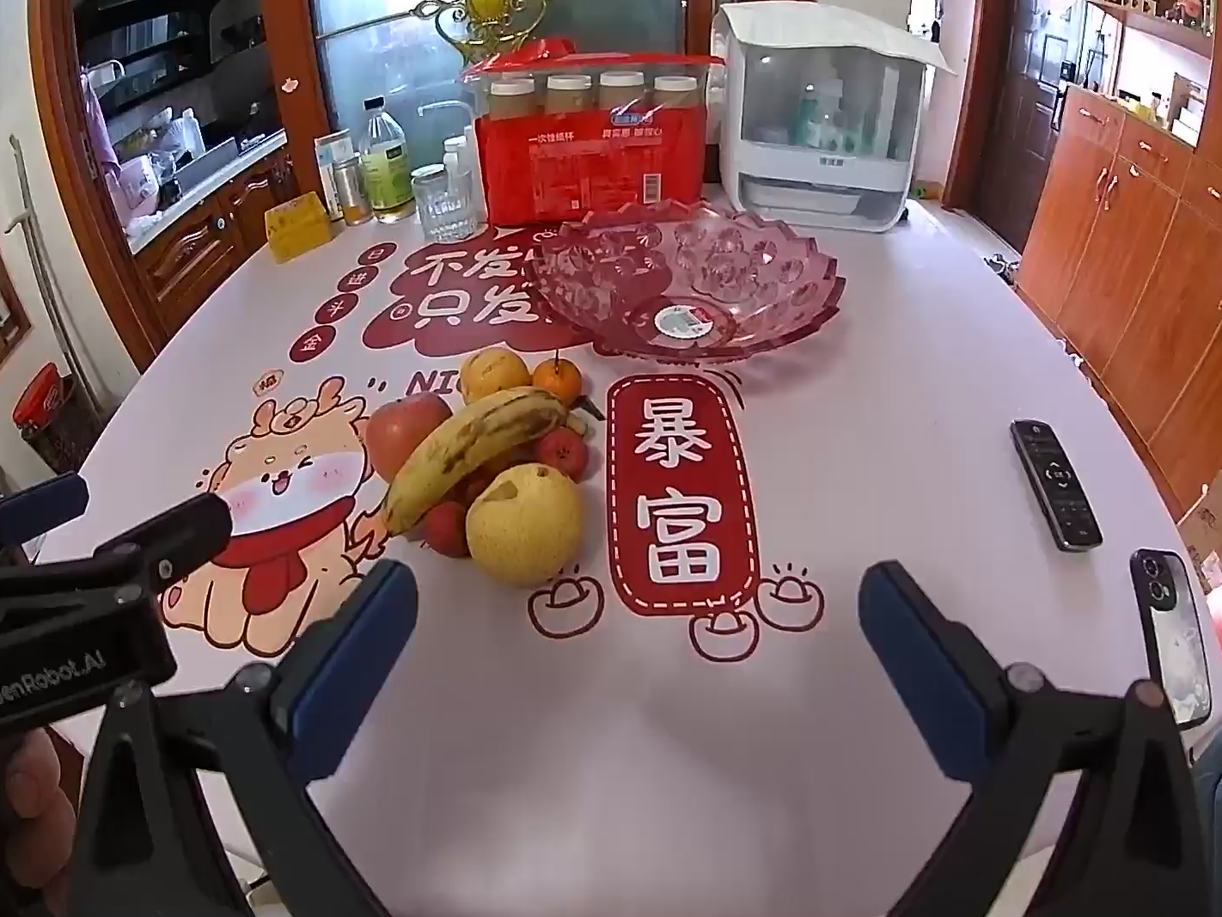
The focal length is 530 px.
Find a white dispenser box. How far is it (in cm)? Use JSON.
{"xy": [824, 88], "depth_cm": 53.5}
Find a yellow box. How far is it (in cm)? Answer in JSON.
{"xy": [299, 224], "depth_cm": 64.0}
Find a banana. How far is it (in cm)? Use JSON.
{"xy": [504, 418], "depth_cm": 31.8}
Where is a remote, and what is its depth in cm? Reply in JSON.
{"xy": [1063, 500], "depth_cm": 30.4}
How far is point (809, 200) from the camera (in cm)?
63.8
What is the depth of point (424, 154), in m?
0.726
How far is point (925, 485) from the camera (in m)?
0.347
